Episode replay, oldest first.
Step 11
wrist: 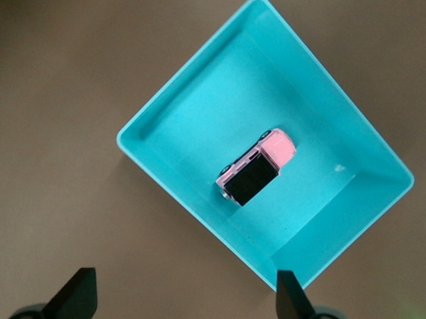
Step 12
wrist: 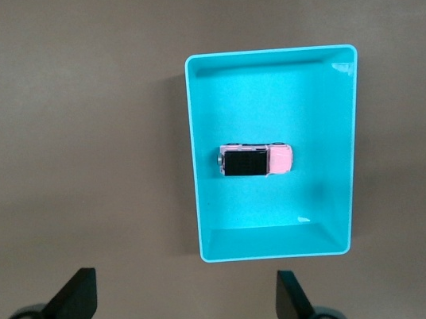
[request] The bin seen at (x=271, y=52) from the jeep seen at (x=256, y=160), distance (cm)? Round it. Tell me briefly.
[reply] I'd say 17 cm.
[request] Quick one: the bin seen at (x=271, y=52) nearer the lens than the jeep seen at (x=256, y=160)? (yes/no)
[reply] yes
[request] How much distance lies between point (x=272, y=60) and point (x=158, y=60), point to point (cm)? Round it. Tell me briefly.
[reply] It's about 19 cm.
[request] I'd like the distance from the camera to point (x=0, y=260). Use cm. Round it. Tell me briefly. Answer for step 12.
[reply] Estimated at 60 cm.
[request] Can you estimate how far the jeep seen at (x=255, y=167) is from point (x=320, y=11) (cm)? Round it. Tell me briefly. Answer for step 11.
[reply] I'd say 25 cm.
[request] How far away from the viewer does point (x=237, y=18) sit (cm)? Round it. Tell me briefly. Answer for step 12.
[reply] 51 cm.
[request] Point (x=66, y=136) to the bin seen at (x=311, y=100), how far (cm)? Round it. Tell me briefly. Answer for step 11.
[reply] Looks like 37 cm.
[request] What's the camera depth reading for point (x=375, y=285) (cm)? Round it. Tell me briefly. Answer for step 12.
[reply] Maybe 62 cm.
